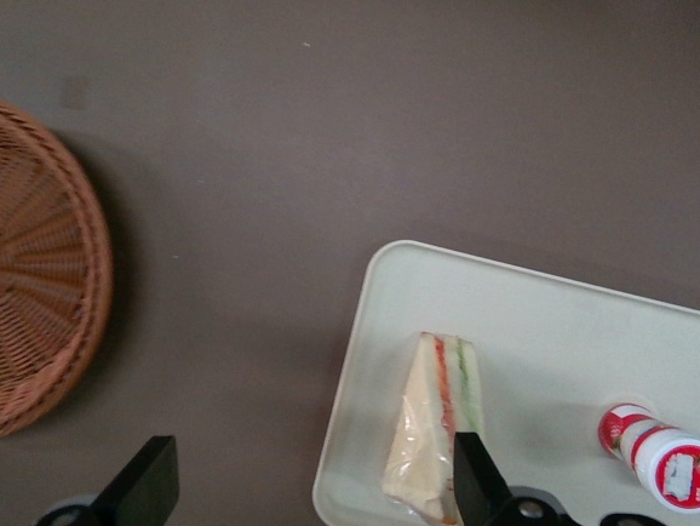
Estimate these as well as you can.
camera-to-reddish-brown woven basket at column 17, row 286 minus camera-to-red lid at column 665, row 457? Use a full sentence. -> Along the optical axis, the reddish-brown woven basket at column 17, row 286 is offset behind the red lid at column 665, row 457 by 90 mm.
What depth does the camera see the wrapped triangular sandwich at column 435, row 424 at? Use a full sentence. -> In camera coordinates, the wrapped triangular sandwich at column 435, row 424 has a depth of 364 mm.
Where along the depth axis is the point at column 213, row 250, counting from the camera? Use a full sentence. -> The distance between the lens and the point at column 213, row 250 is 421 mm.
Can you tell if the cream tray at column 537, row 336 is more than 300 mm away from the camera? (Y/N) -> Y
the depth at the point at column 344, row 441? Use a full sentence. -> Seen from the camera, the point at column 344, row 441 lies at a depth of 417 mm.
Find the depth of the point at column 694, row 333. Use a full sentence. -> In this image, the depth of the point at column 694, row 333 is roughly 400 mm.
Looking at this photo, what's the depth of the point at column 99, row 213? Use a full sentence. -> Measured from the camera, the point at column 99, row 213 is 369 mm away.
